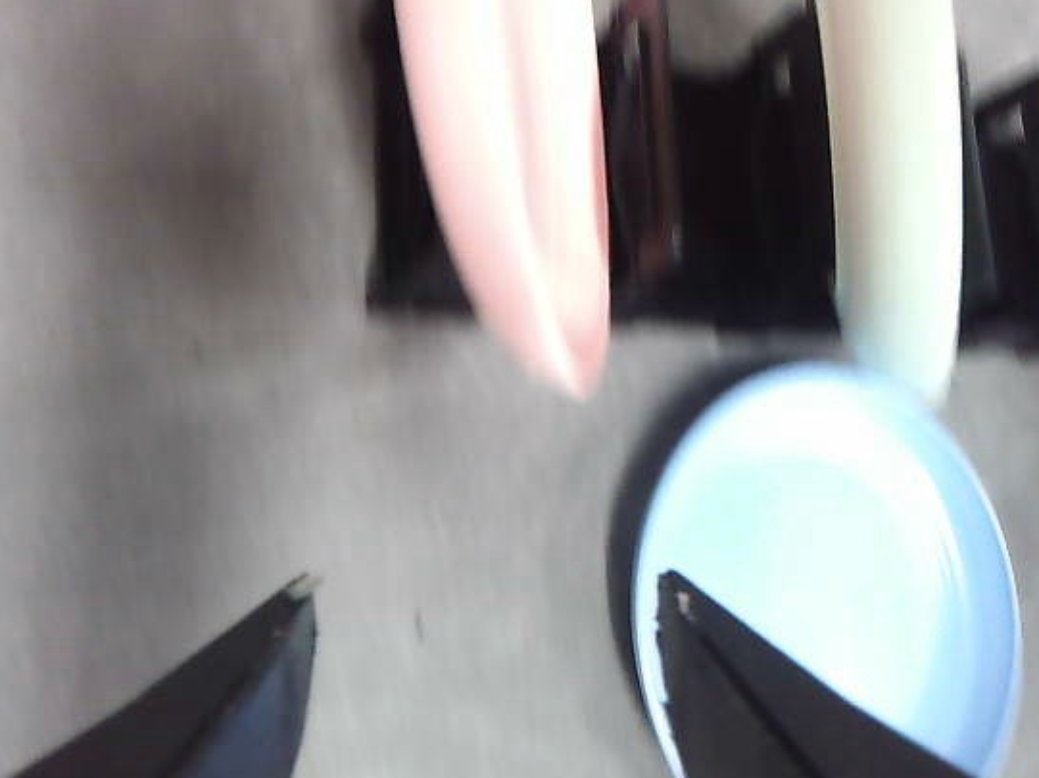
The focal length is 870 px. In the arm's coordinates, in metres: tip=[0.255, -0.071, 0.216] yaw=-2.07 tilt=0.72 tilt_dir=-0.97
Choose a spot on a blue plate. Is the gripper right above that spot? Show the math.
Blue plate: at (817, 502)
Where the gripper would land: (279, 624)
Error right in the image ~ 0.234 m
Error up in the image ~ 0.054 m
Image right, in the arm's axes = (cos(yaw), sin(yaw)) = (cos(-2.07), sin(-2.07)) = (-0.479, -0.878)
Image up, in the arm's axes = (-sin(yaw), cos(yaw)) = (0.878, -0.479)
Move = error right * image right + error up * image up = 0.234 * (-0.479, -0.878) + 0.054 * (0.878, -0.479) = (-0.065, -0.231) m
Goal = tip + move = (0.255, -0.071) + (-0.065, -0.231) = (0.190, -0.302) m
Distance to move = sqrt((-0.065)**2 + (-0.231)**2) = 0.240 m
Lined up (within 0.02 m)? 0.240 >= 0.02, so no
